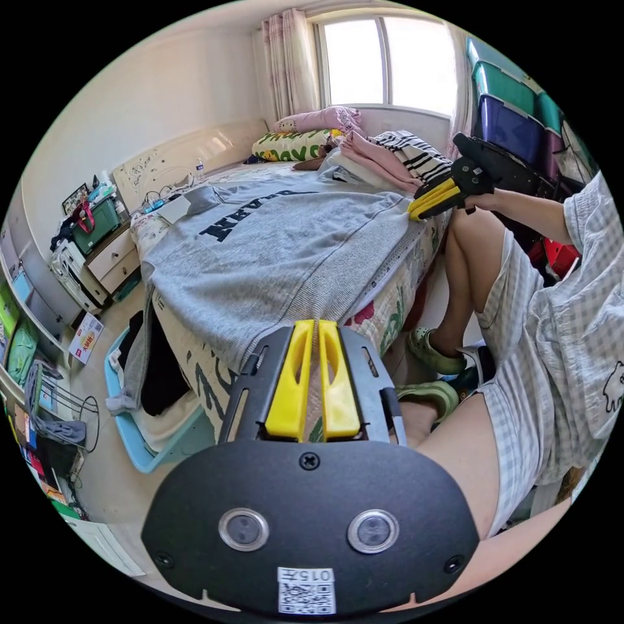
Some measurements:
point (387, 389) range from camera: 7.4 cm
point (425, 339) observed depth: 62.2 cm
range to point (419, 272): 46.2 cm
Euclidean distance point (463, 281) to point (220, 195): 89.1 cm
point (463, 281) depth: 40.7 cm
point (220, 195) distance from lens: 56.4 cm
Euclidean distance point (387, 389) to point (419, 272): 49.8 cm
